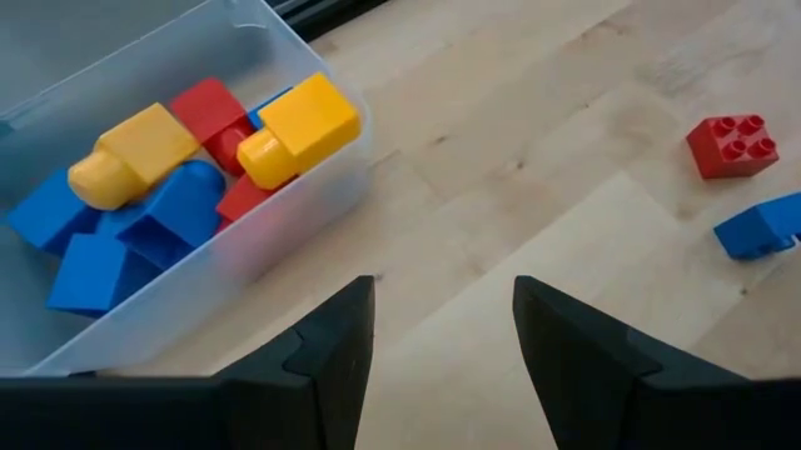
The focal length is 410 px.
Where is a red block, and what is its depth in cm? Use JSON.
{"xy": [732, 145], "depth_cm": 22.6}
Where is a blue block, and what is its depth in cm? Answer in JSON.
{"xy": [104, 273], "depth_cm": 19.5}
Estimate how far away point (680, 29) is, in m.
0.290
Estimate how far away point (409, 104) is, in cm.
26.9
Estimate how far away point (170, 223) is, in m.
0.189
